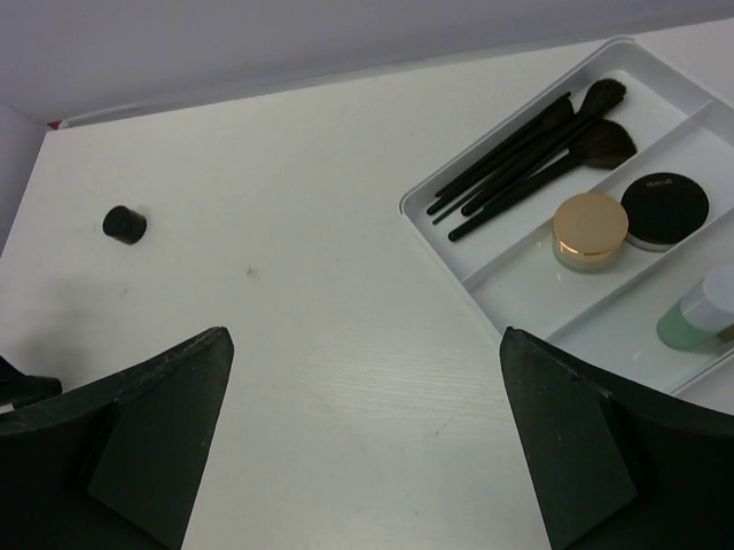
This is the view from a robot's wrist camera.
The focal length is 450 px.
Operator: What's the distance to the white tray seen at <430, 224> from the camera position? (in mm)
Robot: 458
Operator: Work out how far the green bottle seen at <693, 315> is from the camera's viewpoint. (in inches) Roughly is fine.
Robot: 11
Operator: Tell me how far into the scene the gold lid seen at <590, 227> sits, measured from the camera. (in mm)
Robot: 360
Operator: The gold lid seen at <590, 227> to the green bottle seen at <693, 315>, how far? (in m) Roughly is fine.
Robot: 0.10
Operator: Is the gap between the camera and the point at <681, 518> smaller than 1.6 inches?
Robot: no
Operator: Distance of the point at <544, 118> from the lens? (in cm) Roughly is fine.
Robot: 44
